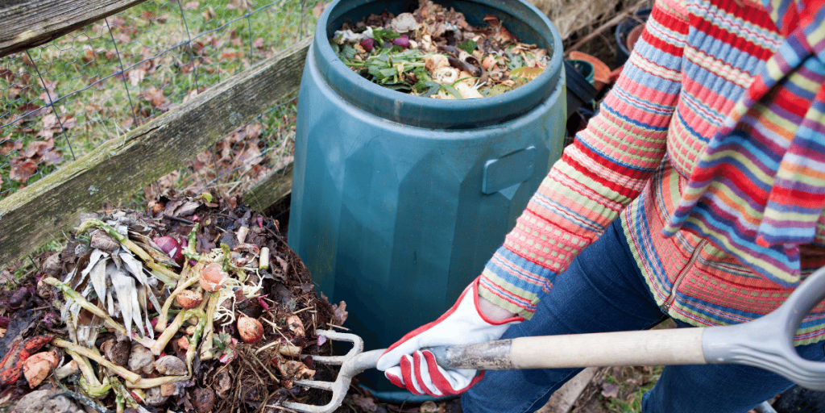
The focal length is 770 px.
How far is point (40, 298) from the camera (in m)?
1.13
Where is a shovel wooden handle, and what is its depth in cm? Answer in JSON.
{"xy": [578, 350], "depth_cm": 88.7}
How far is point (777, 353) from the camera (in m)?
0.80
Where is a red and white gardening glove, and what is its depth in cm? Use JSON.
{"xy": [437, 335], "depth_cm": 99.5}
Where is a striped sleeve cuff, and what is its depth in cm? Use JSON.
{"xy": [514, 282], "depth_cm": 94.4}
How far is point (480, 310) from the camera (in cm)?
96.8
